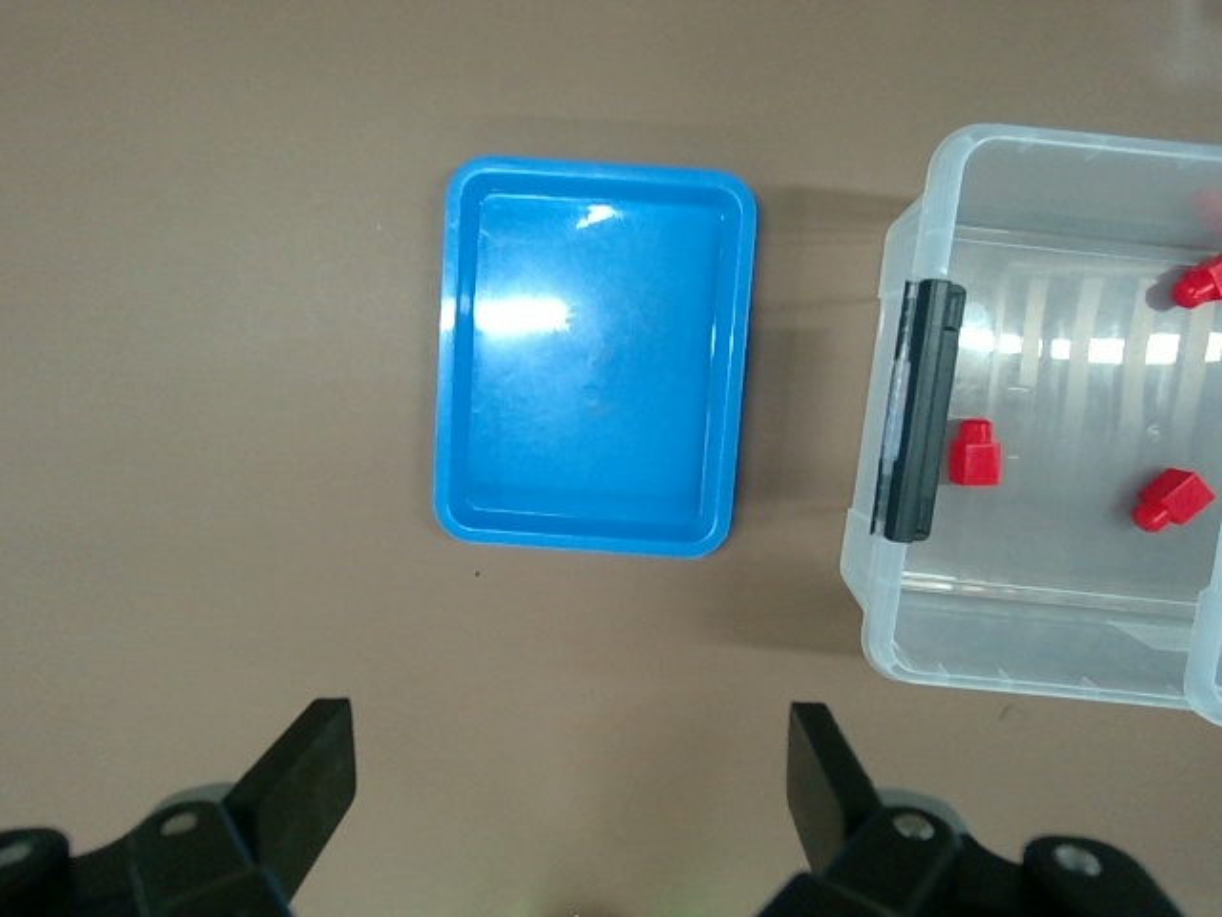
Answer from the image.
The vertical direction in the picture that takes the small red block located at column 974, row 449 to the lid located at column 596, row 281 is up.
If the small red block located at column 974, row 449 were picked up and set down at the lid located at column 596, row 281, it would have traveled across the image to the left.
